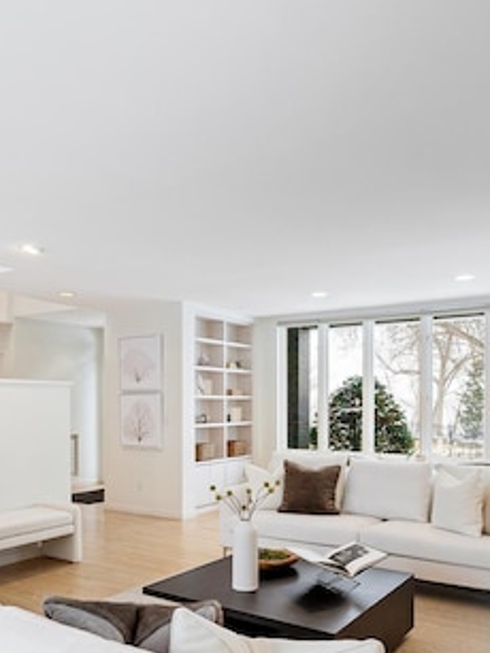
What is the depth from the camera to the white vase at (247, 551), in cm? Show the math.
Edges: (245, 518), (245, 593)
Real span across the view ≈ 37.5 cm
Apparent span = 593 - 518 = 75 px
Focal length ≈ 610 px
Distance = focal length * real span / apparent span = 610 * 37.5 / 75 = 305.0 cm
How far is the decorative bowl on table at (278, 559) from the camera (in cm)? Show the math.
Edges: (257, 559), (299, 558)
Real span across the view ≈ 22.6 cm
Apparent span = sqrt((299 - 257)^2 + (559 - 558)^2) = 42 px
Distance = focal length * real span / apparent span = 610 * 22.6 / 42 = 328.2 cm
